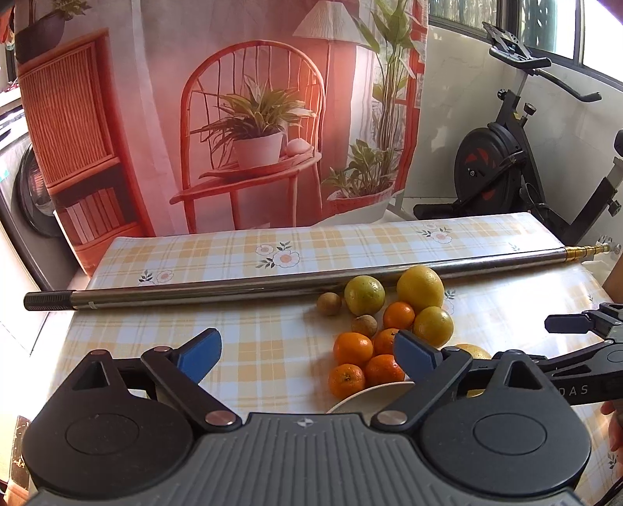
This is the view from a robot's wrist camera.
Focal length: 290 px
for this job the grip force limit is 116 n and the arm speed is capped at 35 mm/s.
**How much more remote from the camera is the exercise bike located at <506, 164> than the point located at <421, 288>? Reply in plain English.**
Relative to the point located at <421, 288>, the exercise bike located at <506, 164> is further back by 615mm.

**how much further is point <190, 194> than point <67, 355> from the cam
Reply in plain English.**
From the viewpoint, point <190, 194> is farther than point <67, 355> by approximately 394mm.

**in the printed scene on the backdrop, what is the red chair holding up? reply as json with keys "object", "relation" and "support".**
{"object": "potted plant", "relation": "on", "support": "red chair"}

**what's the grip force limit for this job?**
the grip force limit is 116 n.

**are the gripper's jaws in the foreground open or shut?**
open, spread apart

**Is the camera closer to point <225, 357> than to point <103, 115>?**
yep

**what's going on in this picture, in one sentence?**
a robot gripper is in front of a checked, flowery tablecloth with a pile of fruit and a long metal pole on it, with a printed backdrop and an exercise bike behind.

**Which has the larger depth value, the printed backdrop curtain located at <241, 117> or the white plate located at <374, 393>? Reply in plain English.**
Out of the printed backdrop curtain located at <241, 117> and the white plate located at <374, 393>, the one further from the camera is the printed backdrop curtain.

